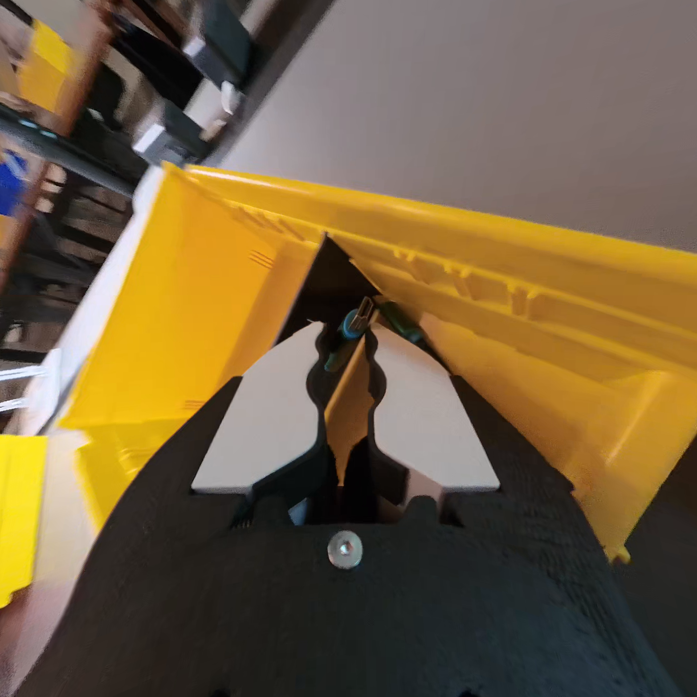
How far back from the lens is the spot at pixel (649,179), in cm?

I'd estimate 14.2 centimetres.

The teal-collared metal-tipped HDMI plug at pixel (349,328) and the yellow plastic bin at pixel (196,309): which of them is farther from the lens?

Farther: the yellow plastic bin

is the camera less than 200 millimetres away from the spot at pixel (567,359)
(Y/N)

Y

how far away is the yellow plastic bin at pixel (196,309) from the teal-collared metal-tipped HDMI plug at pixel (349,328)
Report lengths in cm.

About 18.1 centimetres apart.

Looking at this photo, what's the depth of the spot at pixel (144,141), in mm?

It's 377 millimetres away.

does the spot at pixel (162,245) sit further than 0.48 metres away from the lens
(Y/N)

N

